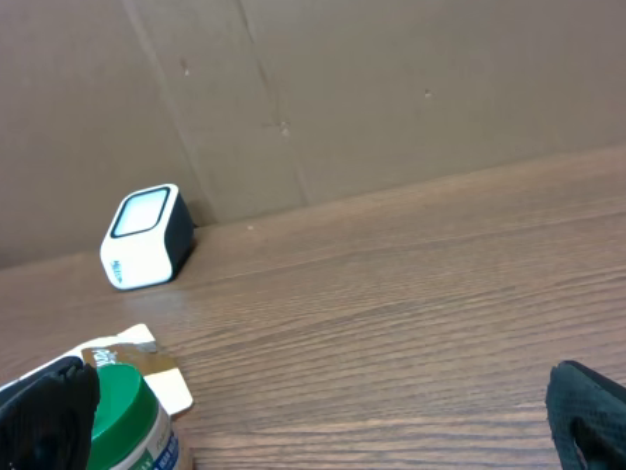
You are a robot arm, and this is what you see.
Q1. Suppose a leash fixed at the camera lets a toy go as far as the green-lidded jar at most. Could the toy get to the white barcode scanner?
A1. No

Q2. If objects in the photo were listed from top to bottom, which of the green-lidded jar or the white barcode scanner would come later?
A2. The green-lidded jar

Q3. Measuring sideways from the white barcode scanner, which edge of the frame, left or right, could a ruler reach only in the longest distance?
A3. Right

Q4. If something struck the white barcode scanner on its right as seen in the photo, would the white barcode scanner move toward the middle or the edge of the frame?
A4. The edge

